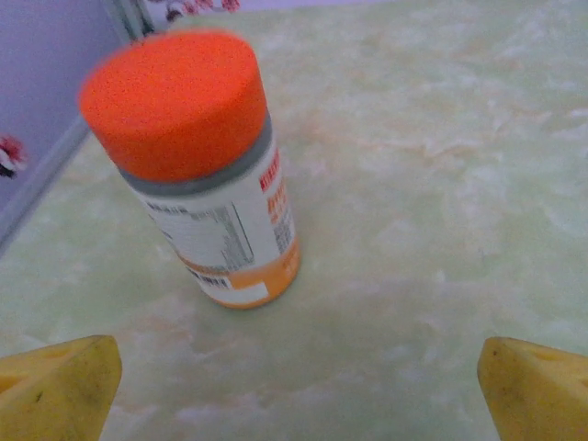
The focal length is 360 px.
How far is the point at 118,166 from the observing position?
0.342 ft

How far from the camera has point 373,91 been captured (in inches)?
10.49

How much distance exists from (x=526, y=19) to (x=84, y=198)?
1.225ft

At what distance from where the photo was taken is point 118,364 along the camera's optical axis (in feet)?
0.311

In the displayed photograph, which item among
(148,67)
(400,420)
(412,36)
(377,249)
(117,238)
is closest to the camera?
(148,67)

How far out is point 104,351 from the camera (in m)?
0.088

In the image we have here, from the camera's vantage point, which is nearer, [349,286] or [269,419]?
[269,419]

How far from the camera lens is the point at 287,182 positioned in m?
0.222

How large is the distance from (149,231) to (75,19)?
273mm

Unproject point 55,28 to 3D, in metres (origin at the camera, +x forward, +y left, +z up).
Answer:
(0.325, 0.217, 0.174)

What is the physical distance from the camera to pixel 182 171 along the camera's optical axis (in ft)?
0.322

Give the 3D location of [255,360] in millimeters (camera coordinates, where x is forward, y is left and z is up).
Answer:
(158, 17, -62)

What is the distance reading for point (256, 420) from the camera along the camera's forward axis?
143 mm

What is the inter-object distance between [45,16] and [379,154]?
1.048 ft

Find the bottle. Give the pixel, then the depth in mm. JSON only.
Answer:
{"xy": [212, 184], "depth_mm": 106}

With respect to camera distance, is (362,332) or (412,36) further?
(412,36)

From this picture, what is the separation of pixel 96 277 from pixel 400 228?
167 mm

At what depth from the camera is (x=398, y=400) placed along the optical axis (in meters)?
0.141
